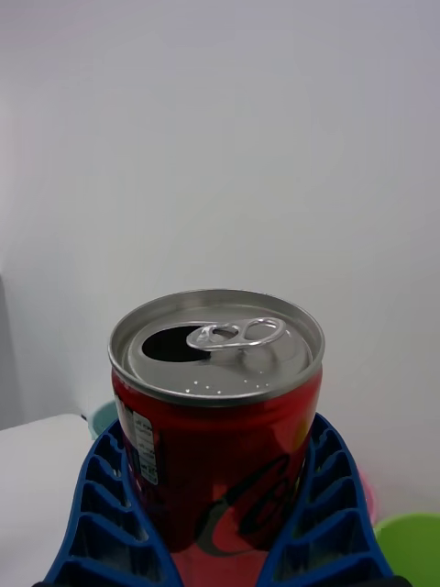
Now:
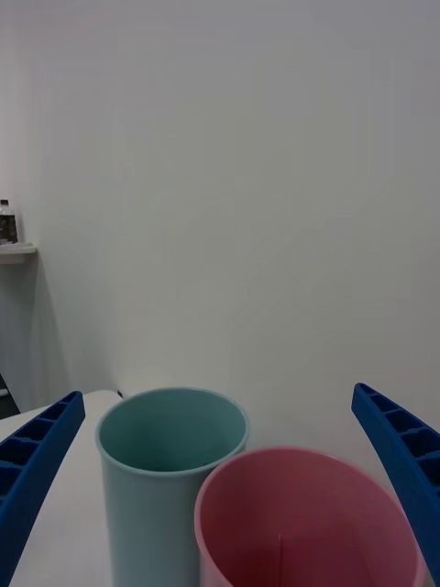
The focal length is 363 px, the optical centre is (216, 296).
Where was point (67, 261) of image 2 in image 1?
[35, 287]
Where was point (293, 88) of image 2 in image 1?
[269, 143]
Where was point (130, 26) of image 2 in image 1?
[124, 80]
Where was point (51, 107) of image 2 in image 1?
[34, 141]
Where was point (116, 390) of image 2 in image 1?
[79, 413]
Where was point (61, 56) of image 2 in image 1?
[50, 97]
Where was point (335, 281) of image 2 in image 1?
[302, 298]
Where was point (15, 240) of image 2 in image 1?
out of view
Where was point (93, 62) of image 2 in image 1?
[84, 106]
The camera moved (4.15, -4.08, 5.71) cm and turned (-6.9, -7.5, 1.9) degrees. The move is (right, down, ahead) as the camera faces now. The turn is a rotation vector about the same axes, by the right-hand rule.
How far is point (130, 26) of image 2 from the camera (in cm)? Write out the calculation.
Match in image 1: (124, 80)
Lens distortion: too large to triangulate
Depth ≈ 62.1 cm
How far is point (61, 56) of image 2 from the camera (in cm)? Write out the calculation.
Match in image 1: (50, 97)
Lens distortion: too large to triangulate
Depth ≈ 85.8 cm
